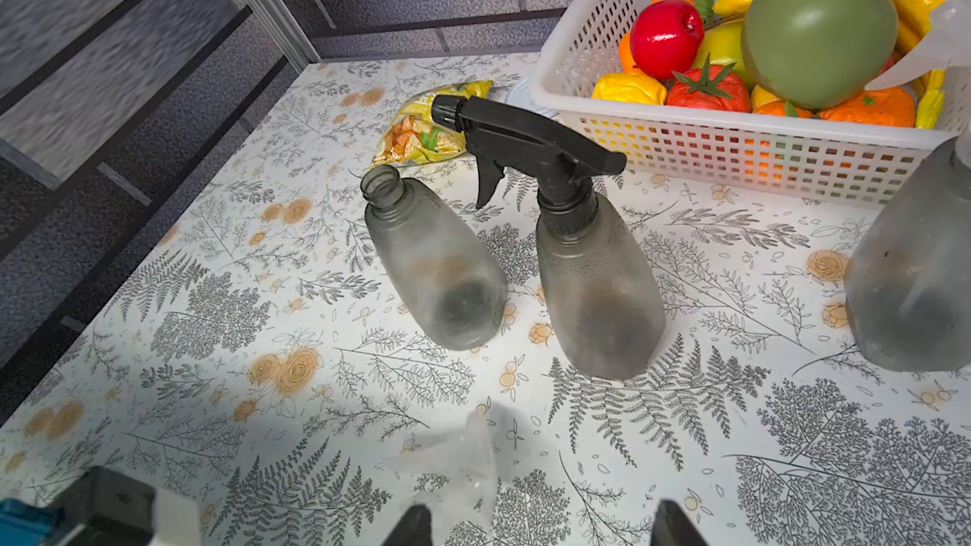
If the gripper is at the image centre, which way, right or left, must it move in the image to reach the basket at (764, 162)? right
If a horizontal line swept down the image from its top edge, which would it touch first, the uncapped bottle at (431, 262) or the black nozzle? the black nozzle
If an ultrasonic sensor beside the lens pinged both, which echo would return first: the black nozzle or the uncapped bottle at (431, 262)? the black nozzle
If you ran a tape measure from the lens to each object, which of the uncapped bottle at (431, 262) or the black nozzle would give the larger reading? the uncapped bottle
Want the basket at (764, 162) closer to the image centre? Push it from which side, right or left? right
